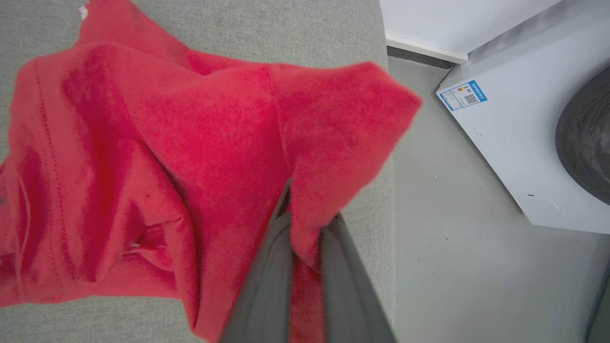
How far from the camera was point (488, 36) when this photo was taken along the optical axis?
57.2 centimetres

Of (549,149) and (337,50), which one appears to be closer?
(337,50)

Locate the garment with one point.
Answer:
[157,157]

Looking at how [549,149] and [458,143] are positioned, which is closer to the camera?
[549,149]

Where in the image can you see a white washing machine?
(519, 133)

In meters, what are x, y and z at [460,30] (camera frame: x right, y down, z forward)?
(0.391, -0.343, 0.562)

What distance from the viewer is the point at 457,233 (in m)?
0.722

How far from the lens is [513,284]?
77.3 cm

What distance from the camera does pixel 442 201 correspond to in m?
0.709

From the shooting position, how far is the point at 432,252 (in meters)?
0.674

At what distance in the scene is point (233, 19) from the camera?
0.182m

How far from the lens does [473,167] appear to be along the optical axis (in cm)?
76.4

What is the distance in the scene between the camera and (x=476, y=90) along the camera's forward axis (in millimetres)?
635

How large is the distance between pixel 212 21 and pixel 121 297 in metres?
0.202

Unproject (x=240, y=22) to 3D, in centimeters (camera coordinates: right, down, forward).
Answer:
(-5.0, -11.7, 18.4)

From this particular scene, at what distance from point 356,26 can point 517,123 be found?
658mm

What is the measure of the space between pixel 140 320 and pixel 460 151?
879mm

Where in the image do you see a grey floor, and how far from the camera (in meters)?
[453, 247], 0.708 meters

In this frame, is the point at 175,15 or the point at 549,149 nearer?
the point at 175,15

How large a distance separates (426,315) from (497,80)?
65.9cm
